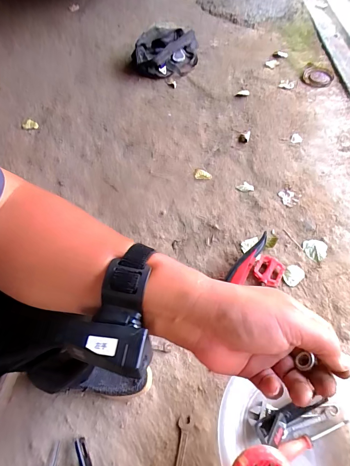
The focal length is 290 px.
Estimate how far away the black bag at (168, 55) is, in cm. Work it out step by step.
Opposite edges: (131, 55), (197, 55)
Real size across the view ≈ 31.9 cm
Size in the image = 197 − 131 = 66 px
Depth = focal length × real size ÷ size in the image = 290 × 31.9 ÷ 66 = 140.2 cm
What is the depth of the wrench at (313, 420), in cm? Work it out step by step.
Opposite edges: (282, 438), (337, 406)
Real size across the view ≈ 13.8 cm
Size in the image = √((337 − 282)² + (438 − 406)²) = 64 px
Depth = focal length × real size ÷ size in the image = 290 × 13.8 ÷ 64 = 62.5 cm
